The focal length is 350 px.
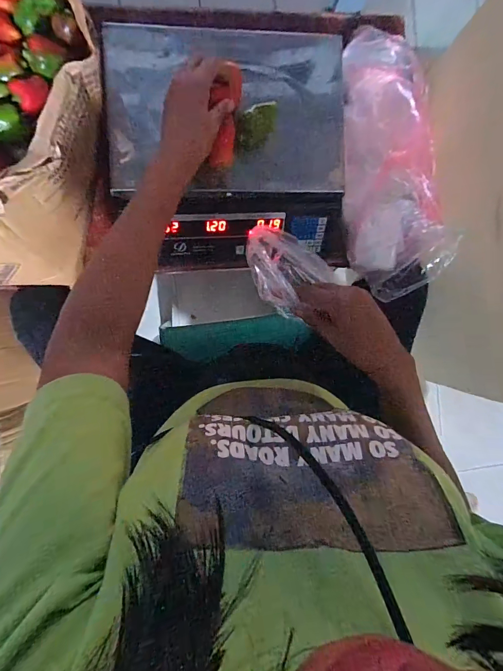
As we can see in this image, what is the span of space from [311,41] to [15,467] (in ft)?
2.10

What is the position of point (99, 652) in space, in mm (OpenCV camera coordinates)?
(-71, 148, 161)

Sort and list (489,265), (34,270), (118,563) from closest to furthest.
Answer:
(118,563), (34,270), (489,265)

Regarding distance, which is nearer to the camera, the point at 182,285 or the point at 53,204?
the point at 53,204

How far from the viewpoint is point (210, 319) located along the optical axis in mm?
1018

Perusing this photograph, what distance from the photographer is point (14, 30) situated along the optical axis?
44.9 cm

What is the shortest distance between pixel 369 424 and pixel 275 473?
0.323 ft

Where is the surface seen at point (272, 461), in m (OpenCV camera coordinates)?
(0.017, 0.101, 0.277)

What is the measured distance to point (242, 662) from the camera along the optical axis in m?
0.16

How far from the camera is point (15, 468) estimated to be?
0.727ft

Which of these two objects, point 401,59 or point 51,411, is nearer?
point 51,411

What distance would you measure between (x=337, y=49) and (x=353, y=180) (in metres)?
0.18

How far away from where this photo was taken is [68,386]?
0.846 ft

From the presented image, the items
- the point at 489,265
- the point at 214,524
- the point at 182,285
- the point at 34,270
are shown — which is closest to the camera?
the point at 214,524

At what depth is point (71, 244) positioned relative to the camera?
49.0cm

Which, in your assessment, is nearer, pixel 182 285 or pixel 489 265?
pixel 489 265

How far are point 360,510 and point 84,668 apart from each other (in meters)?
0.18

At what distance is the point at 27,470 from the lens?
0.22 m

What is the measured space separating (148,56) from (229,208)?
0.746 ft

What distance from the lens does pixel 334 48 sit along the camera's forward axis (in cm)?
50.3

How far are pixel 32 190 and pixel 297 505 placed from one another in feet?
1.36

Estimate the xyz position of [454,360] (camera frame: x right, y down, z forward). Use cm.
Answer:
(35.3, 4.4, 60.1)

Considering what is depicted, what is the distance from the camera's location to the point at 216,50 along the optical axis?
1.662 feet
